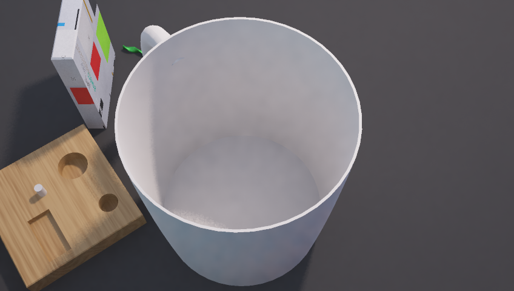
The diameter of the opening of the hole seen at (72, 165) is 17 mm.
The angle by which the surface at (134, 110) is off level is 89 degrees.
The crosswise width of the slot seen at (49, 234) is 12 mm.
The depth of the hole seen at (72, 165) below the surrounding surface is 8 mm.
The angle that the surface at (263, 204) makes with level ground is 0 degrees.
